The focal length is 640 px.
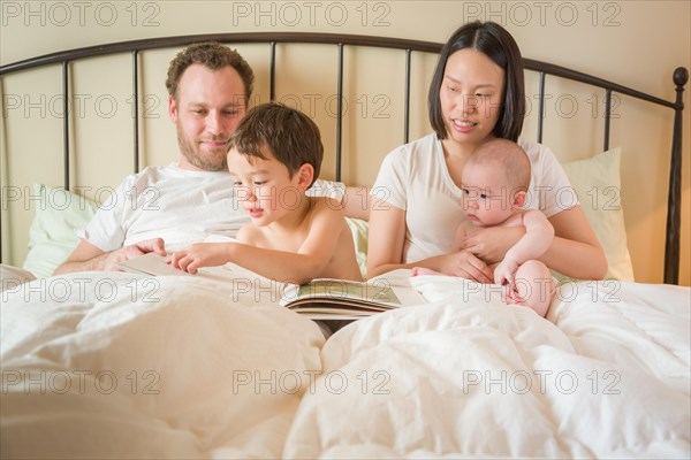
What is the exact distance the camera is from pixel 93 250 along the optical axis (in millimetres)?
1795

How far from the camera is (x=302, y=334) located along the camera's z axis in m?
0.93

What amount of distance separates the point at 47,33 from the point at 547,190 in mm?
1672

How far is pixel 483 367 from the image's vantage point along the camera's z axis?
0.77 m

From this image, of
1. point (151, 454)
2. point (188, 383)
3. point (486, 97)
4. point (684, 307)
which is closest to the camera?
point (151, 454)

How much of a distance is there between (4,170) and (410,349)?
1831mm

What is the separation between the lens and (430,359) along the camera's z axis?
810 millimetres

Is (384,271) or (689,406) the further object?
(384,271)

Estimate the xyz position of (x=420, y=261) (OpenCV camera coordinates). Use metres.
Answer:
(0.18, 0.08, 1.53)

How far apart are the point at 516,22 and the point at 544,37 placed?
106 mm

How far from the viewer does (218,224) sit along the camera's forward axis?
1.70 m

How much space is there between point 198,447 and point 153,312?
189mm

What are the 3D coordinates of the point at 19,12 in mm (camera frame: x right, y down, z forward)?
(-1071, -716, 2094)

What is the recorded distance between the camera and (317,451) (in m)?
0.66

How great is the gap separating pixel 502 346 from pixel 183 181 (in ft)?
4.03

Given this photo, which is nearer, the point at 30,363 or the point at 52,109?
the point at 30,363

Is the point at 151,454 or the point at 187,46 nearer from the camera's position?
the point at 151,454

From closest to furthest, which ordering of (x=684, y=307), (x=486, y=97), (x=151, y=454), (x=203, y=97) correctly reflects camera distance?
(x=151, y=454), (x=684, y=307), (x=486, y=97), (x=203, y=97)

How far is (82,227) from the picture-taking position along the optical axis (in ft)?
6.53

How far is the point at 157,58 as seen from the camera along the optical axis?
211 cm

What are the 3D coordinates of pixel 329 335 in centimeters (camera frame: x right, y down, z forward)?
(-3, 18, 109)

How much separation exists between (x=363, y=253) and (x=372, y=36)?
745 mm

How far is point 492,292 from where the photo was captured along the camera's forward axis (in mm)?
1243
